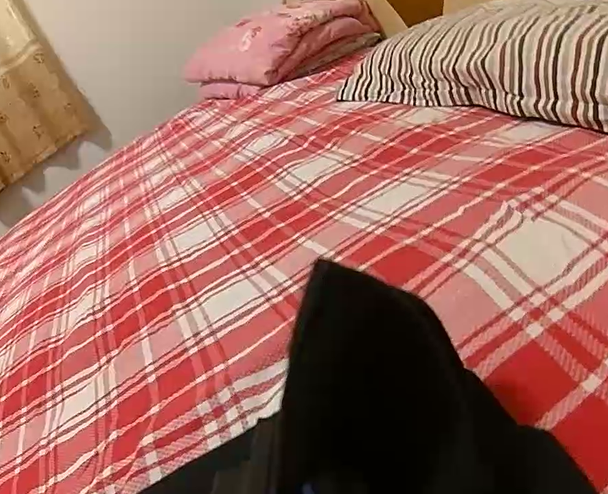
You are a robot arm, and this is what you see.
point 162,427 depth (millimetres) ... 225
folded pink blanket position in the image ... 287,44
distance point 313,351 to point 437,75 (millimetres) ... 526
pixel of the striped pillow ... 556,61
